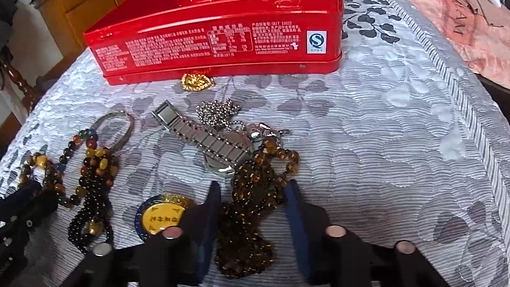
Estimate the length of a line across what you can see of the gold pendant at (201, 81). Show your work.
True span ≈ 2.9 cm
Opposite edges: (181, 83), (214, 81)
Apparent span = √((214 − 181)² + (83 − 81)²) = 33 px
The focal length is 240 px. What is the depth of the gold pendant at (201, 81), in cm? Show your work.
Distance from the camera = focal length × true span ÷ apparent span = 240 × 2.9 ÷ 33 = 21.1 cm
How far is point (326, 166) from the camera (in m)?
0.131
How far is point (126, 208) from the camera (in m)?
0.128
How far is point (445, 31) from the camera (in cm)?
50.6
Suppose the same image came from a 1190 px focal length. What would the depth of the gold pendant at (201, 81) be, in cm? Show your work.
Distance from the camera = focal length × true span ÷ apparent span = 1190 × 2.9 ÷ 33 = 104.6 cm
